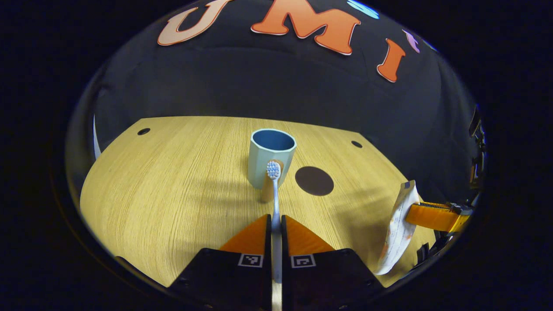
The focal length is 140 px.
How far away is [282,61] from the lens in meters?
0.372

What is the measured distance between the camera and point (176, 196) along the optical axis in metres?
0.225

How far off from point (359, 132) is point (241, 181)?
67.2cm

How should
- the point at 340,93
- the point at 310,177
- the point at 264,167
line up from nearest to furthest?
the point at 264,167, the point at 310,177, the point at 340,93

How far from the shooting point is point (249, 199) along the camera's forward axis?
0.880ft

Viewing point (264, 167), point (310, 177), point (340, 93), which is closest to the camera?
point (264, 167)

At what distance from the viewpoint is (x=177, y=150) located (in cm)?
33.2

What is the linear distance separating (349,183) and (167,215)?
45.7cm

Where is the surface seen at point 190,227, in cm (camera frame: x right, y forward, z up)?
(-15.6, 18.5, -14.8)

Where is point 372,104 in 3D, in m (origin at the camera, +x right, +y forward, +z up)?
(0.460, 0.515, 0.285)

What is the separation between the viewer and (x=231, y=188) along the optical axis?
0.279 meters

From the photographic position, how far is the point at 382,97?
1.571 feet

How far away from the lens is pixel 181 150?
0.336 metres

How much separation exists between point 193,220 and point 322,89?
60.8cm

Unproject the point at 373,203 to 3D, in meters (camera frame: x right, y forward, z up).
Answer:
(0.274, 0.303, -0.152)

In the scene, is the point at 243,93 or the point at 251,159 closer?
the point at 251,159

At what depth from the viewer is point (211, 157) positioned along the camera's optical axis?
34.1 centimetres

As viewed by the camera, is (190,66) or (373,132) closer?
(190,66)

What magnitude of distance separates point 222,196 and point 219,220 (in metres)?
0.059

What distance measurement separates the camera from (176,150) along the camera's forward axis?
33.3 centimetres

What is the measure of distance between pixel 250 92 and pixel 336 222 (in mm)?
529

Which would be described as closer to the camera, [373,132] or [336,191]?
[336,191]

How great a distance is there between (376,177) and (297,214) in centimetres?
34.7
